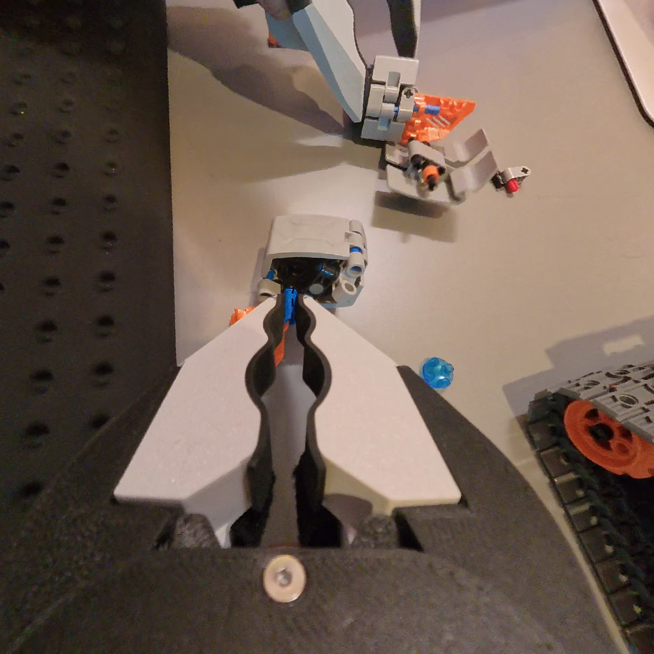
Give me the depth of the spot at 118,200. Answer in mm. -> 166 mm
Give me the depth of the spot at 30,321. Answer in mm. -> 139 mm
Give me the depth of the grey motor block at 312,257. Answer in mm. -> 142 mm
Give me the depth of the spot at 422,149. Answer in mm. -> 205 mm
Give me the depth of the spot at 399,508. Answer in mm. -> 64 mm
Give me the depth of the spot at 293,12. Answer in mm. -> 169 mm
